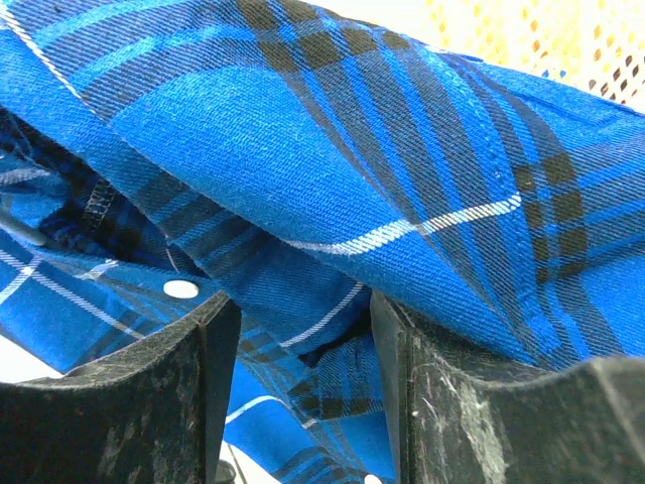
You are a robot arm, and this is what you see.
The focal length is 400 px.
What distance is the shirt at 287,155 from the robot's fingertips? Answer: 7.0 cm
